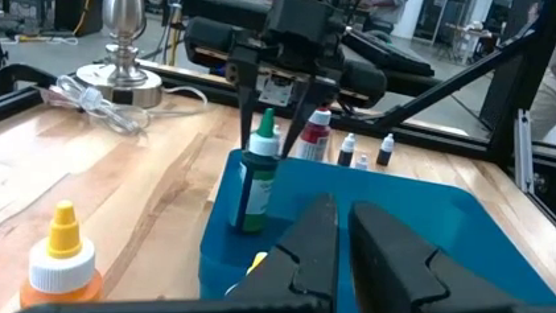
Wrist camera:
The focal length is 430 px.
Q1. camera to point <312, 185> distance pls
Answer in a sentence.
A1. That's 17.2 inches.

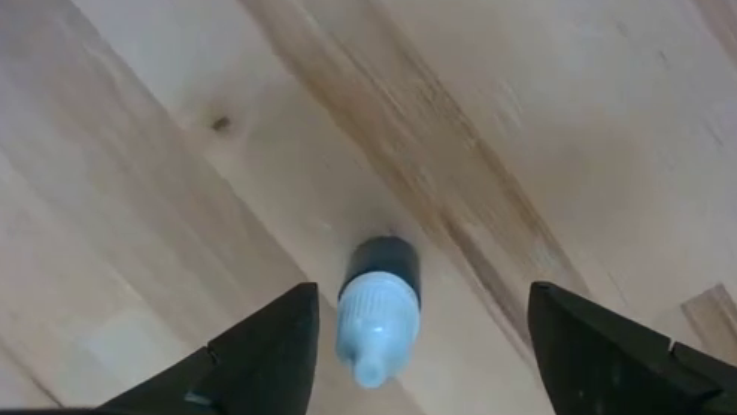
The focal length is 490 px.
Q2. camera to point <439, 303> distance pls
Answer in a sentence.
A2. That's 5.2 inches.

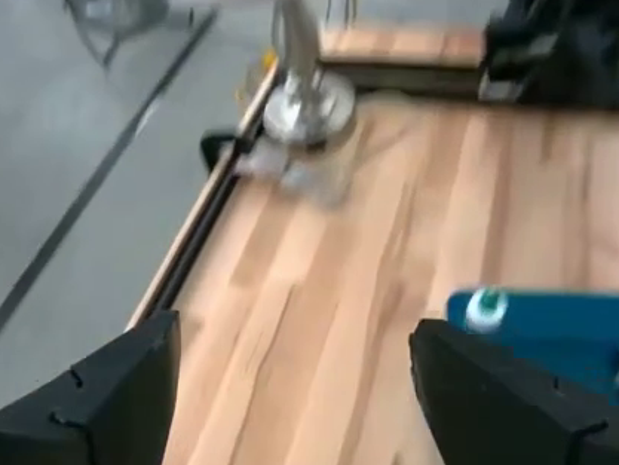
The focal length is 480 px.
Q3. camera to point <161, 91> distance pls
Answer in a sentence.
A3. That's 82.4 inches.

